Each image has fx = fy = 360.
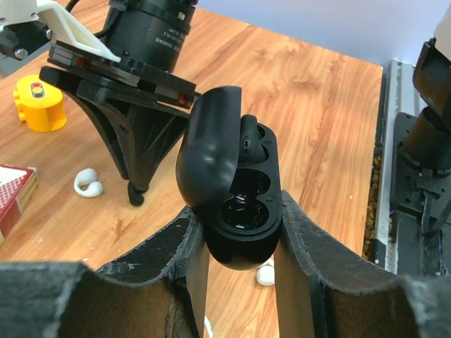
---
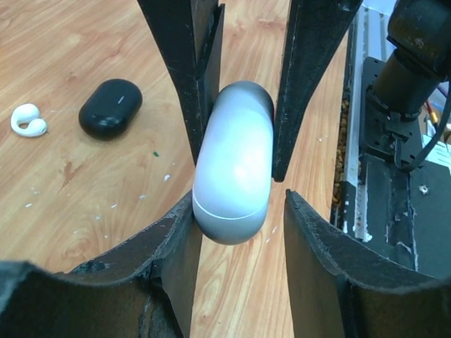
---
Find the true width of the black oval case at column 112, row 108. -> 0.039 metres
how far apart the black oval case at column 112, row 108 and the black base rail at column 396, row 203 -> 0.263 metres
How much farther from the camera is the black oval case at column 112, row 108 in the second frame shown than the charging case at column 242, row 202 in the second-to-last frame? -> 0.173 metres
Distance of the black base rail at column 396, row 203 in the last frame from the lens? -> 0.334 metres
